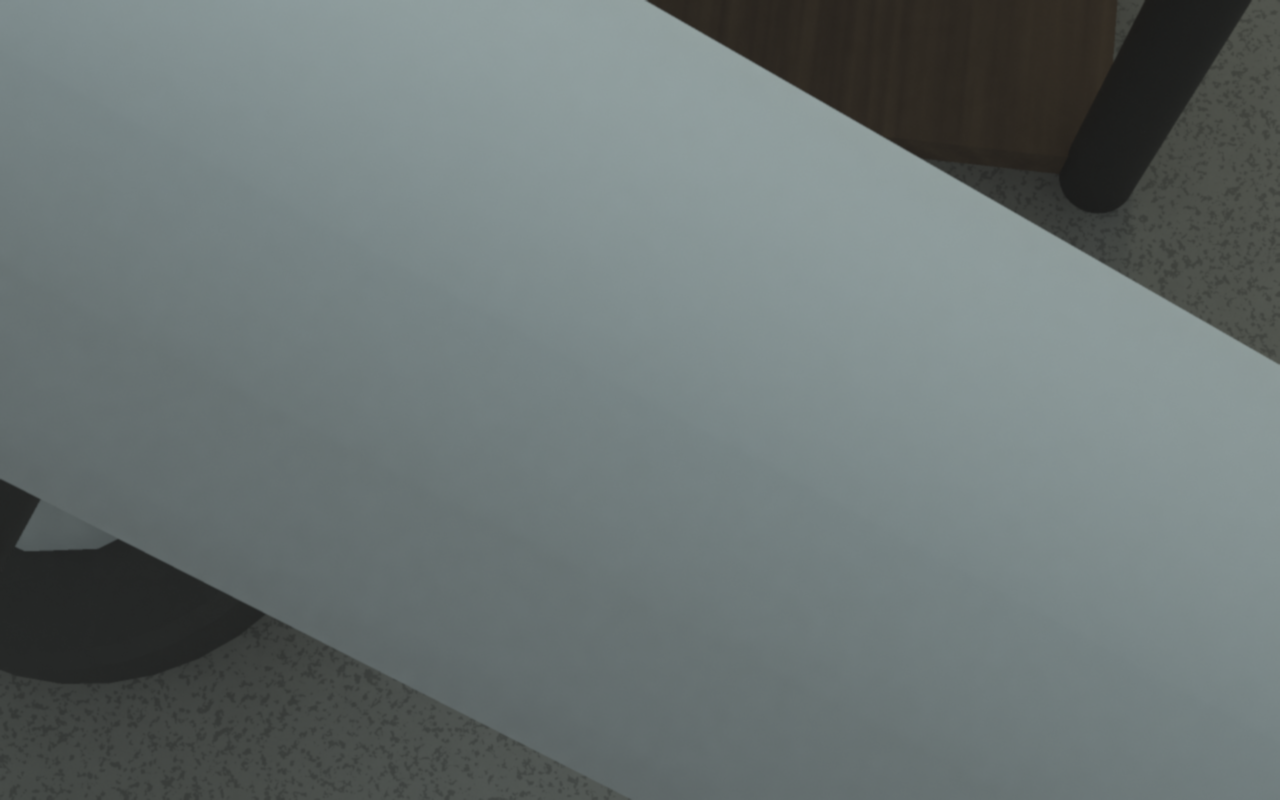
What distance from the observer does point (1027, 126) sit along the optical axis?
1.780 ft

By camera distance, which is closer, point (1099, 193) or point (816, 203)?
point (816, 203)

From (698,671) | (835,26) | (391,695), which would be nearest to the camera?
(698,671)

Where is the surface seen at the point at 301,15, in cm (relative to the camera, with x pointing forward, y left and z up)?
(18.8, 3.2, 3.6)

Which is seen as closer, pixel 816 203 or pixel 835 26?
pixel 816 203

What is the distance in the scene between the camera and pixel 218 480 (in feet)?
0.65

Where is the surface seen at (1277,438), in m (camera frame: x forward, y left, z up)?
(0.213, -0.067, -0.004)

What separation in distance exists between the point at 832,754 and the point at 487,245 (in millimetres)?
62

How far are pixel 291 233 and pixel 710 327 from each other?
40 millimetres

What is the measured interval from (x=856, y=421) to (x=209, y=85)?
0.226ft

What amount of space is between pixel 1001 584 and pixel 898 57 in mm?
370

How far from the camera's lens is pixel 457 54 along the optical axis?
0.19 m

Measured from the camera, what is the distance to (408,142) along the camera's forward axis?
0.620 feet

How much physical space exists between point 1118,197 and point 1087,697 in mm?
359

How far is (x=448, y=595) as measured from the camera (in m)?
0.20

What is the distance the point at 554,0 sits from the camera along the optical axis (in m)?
0.20

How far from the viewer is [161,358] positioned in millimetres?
189

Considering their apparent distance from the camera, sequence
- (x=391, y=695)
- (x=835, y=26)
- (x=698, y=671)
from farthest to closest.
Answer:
(x=835, y=26)
(x=391, y=695)
(x=698, y=671)

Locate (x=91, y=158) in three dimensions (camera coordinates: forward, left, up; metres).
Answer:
(0.184, 0.050, 0.022)

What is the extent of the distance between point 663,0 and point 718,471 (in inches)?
14.92

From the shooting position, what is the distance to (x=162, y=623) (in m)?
0.49

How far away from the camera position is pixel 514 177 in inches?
7.52

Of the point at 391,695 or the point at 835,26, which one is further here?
the point at 835,26
